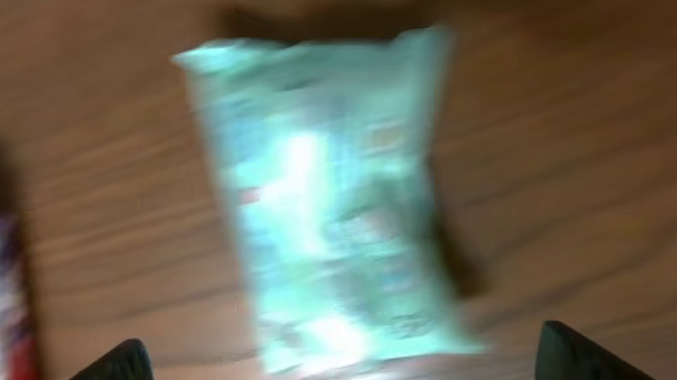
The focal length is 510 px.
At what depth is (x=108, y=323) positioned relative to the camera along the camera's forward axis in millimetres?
220

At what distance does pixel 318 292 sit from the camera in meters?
0.168

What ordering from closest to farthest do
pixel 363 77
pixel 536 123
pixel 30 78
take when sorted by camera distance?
pixel 363 77, pixel 536 123, pixel 30 78

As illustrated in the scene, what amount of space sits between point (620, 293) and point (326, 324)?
10.9 cm

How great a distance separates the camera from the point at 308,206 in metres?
0.162

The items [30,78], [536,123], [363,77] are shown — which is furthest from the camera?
[30,78]

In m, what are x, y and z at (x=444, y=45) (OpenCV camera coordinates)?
(0.037, -0.050, 0.176)

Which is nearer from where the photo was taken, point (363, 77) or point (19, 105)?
point (363, 77)

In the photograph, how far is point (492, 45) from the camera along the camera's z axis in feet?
0.571

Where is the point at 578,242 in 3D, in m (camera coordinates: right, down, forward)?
(0.087, 0.019, 0.184)

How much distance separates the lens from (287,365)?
0.628 feet

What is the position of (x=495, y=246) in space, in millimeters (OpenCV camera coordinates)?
(58, 21, 189)

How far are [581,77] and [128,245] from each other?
0.609 feet

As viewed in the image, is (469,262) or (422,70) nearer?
(422,70)

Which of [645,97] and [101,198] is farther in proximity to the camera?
[101,198]

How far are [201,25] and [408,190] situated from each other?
0.321 ft

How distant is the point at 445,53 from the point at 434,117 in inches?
0.88

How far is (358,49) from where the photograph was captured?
16.1 centimetres

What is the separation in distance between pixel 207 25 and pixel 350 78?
6.6 cm

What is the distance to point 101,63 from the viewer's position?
19.5cm

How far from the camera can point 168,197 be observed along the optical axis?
20.3 centimetres

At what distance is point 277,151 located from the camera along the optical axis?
0.526 ft

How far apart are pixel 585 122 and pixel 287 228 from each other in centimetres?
10.9
